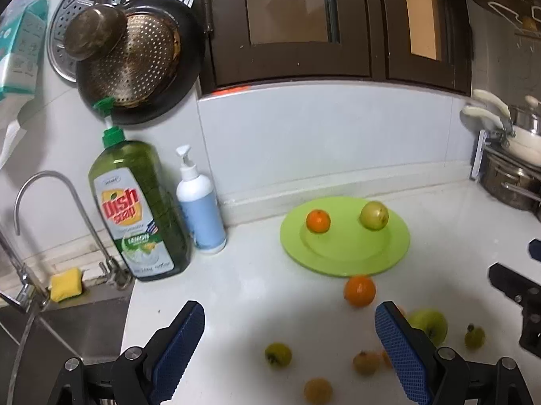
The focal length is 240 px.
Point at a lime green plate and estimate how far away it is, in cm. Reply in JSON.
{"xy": [344, 261], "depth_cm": 36.2}
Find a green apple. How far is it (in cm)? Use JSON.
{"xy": [431, 324], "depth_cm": 21.6}
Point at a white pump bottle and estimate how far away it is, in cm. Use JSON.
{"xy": [200, 207], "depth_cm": 35.0}
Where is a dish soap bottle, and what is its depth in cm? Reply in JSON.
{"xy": [142, 211], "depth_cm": 29.0}
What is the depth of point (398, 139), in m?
0.48
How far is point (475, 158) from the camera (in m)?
0.53
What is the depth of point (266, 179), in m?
0.46
